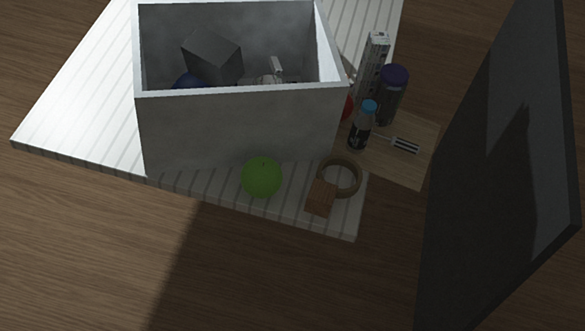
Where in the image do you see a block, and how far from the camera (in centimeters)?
[320, 198], 107.1 centimeters

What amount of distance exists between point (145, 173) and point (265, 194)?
0.247 m

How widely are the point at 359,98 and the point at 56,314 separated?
3.530ft

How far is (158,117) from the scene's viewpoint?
99.1 centimetres

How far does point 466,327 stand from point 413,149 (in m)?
0.418

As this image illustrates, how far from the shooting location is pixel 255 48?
4.045 feet

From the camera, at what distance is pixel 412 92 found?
234.8 centimetres

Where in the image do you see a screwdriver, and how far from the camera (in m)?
(401, 143), 1.219 m

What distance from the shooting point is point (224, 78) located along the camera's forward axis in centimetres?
103.5

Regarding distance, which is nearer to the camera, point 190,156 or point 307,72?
point 190,156

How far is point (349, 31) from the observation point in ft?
4.764

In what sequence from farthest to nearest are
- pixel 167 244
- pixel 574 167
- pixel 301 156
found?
1. pixel 167 244
2. pixel 301 156
3. pixel 574 167

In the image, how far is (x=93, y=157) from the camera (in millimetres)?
1123

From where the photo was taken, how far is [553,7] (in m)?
1.245

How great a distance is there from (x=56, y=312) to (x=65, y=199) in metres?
0.390

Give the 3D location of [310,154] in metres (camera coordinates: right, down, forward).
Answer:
(0.037, -0.022, 1.170)

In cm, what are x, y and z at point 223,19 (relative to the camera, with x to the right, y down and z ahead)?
(-14.2, -29.9, 115.2)

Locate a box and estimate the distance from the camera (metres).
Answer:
(370, 65), 1.192 metres

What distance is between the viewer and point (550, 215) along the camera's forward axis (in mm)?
971

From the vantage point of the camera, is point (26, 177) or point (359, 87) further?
point (26, 177)
